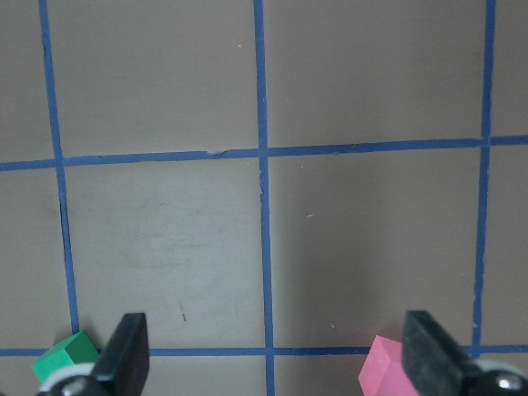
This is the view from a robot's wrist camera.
If the wrist turned the camera away from the green cube seen at (x=76, y=350), would it be turning left or right? right
If someone wants the gripper to touch the pink cube seen at (x=391, y=395), which way, right or left, should they move it in the camera's view? right
To pan the camera from the green cube seen at (x=76, y=350) toward the pink cube seen at (x=391, y=395), which way should it turn, right or left? right
